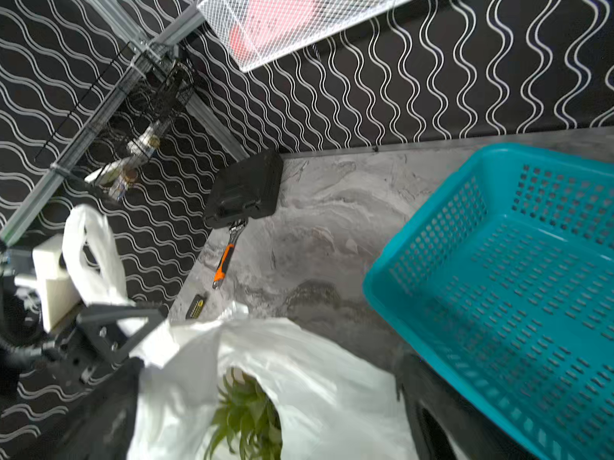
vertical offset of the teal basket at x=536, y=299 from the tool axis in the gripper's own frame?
13.6 centimeters down
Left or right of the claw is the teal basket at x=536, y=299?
right
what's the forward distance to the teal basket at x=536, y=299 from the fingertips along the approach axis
19.3 centimeters
